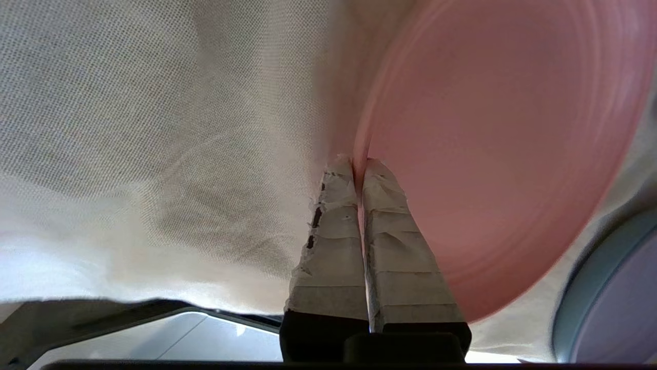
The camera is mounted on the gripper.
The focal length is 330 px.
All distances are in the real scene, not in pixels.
**What is the Euclidean distance between pixel 26,95 and pixel 55,149? Reply in plain English.**
Close to 1.8 centimeters.

**How far does pixel 126,259 sit from pixel 493,149? Reply in plain English.**
Around 18.7 centimeters.

**Next, the distance between pixel 522,106 and pixel 397,30. Reply in plain English.**
About 9.0 centimeters, straight-line.

**How far away from the viewer does pixel 397,30 sit? Reply in plain English.**
I'd say 12.6 centimeters.

